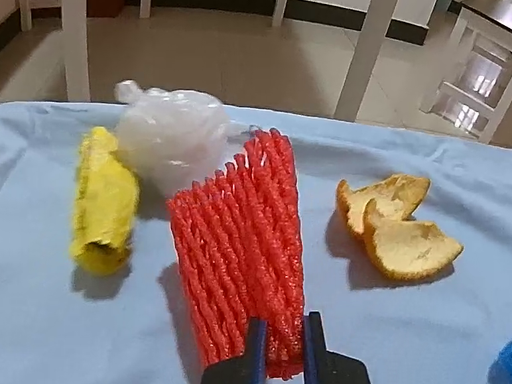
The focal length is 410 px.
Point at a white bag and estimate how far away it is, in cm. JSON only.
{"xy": [173, 140], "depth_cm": 20.2}
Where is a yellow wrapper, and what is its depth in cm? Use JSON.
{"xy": [103, 203], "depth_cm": 18.5}
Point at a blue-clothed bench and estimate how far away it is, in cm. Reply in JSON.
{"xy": [17, 349], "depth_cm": 14.9}
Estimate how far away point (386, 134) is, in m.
0.297
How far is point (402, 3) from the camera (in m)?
1.843
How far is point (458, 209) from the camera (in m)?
0.268
